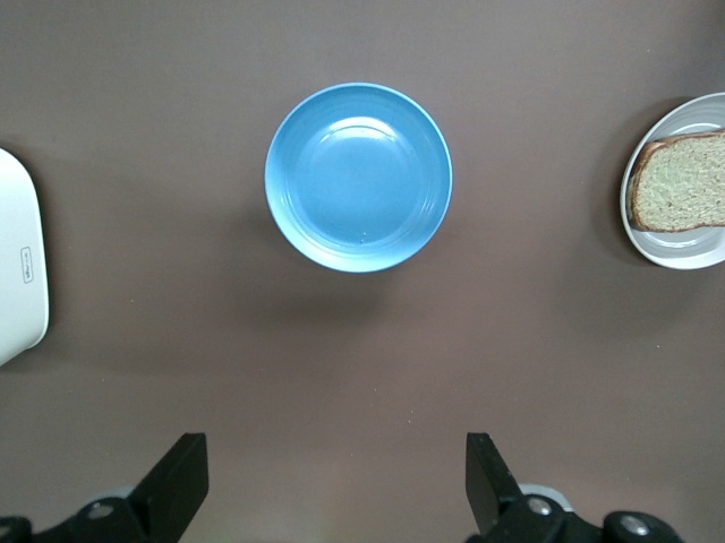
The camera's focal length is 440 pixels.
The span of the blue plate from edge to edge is 20.0 cm.
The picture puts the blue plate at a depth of 48.4 cm.
